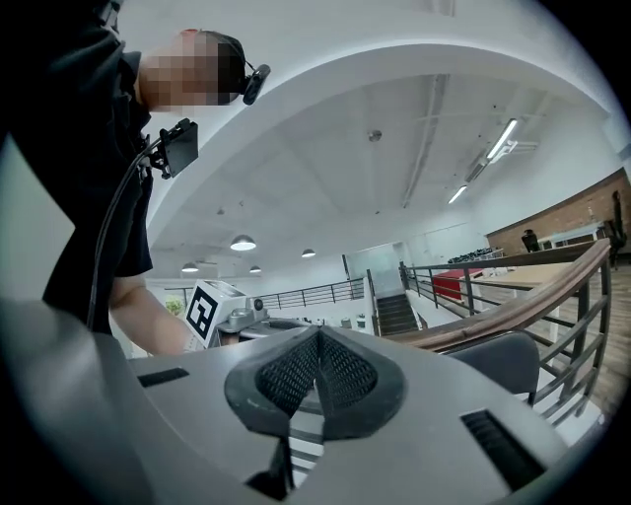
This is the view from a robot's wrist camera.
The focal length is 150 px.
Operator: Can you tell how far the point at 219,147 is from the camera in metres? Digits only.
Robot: 0.78
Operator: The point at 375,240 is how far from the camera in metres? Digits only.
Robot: 5.78
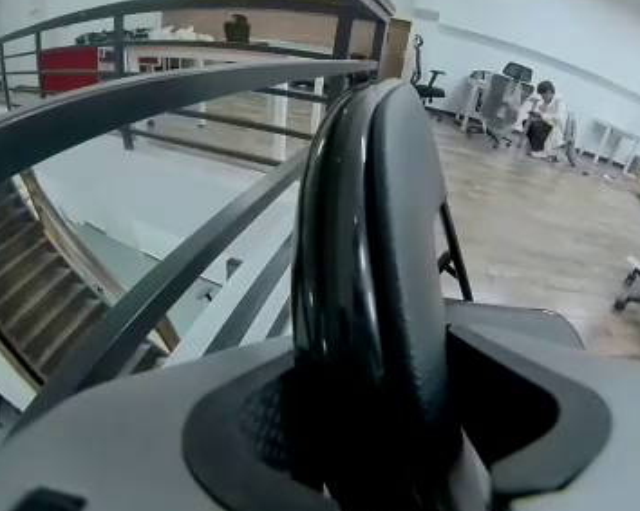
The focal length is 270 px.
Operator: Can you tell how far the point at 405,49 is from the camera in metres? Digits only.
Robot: 3.41
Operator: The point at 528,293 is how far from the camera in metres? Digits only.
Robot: 1.03
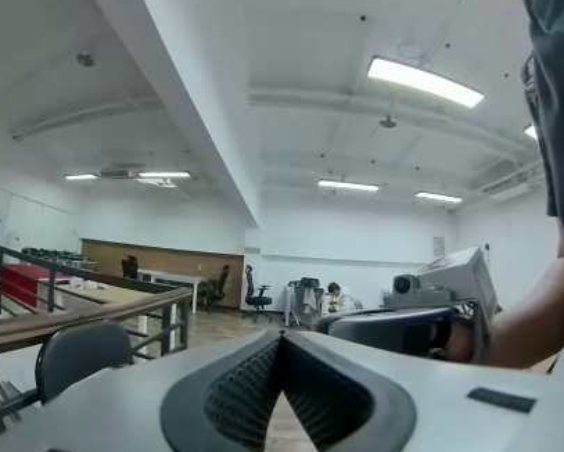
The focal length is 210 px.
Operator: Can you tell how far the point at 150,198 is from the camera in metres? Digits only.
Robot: 5.14
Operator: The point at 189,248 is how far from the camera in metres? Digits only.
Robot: 5.04
